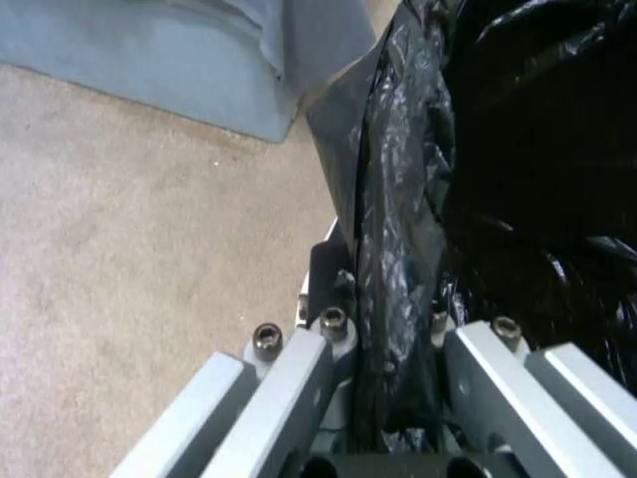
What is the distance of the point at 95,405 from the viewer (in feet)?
1.288

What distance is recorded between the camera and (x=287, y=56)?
0.410 meters

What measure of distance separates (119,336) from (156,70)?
30.9cm

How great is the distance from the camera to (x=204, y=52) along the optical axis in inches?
17.92

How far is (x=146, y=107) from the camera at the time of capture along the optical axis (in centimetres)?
58.4

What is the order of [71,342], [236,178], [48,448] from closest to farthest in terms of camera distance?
[48,448], [71,342], [236,178]

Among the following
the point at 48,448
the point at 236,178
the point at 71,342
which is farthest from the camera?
the point at 236,178

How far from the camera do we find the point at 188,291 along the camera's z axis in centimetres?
45.0

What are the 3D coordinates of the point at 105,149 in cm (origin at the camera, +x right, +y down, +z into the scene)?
(-35.9, -12.0, 54.8)

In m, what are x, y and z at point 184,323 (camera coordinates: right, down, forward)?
(-0.177, 0.079, 0.432)

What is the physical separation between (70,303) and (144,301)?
0.102 meters

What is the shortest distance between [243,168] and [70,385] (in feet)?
1.043

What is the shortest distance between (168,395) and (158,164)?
285 millimetres

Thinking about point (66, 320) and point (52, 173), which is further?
point (52, 173)

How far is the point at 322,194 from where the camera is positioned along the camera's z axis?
51.1 centimetres

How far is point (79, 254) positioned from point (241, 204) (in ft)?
0.783

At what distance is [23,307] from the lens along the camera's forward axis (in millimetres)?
441

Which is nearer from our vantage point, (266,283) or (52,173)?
(266,283)

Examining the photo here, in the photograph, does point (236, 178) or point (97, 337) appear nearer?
point (97, 337)

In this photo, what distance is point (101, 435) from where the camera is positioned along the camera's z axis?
1.249 ft

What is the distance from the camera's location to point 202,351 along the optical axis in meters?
0.417

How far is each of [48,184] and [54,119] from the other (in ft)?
0.375

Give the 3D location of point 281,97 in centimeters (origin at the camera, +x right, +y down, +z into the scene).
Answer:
(-5.4, -16.0, 47.6)
